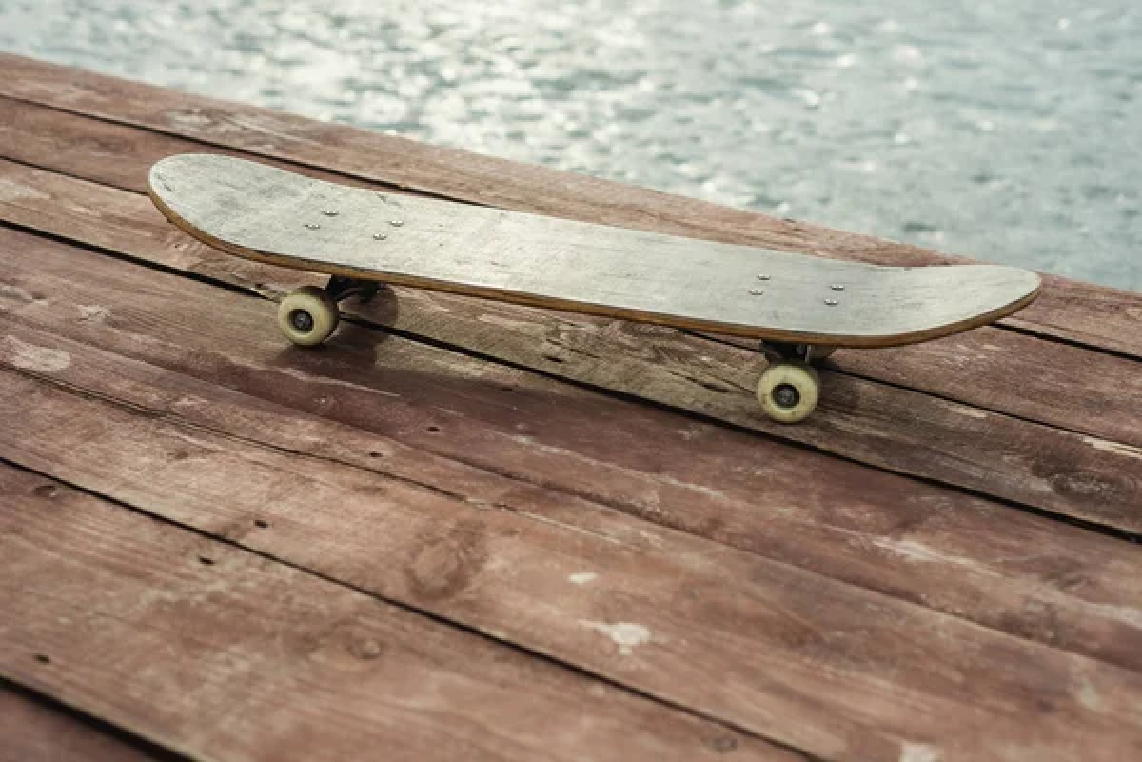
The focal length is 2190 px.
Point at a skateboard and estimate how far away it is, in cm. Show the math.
Location: (575, 269)
Endpoints: (157, 200), (1032, 300)
Size in the image = sqrt((1032 - 157)**2 + (300 - 200)**2) = 881 px
True size ~ 77.0 cm
Depth = focal length * true size / size in the image = 2190 * 77.0 / 881 = 191.4 cm
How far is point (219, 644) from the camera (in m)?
1.584
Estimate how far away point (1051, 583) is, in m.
1.665
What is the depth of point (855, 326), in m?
1.815
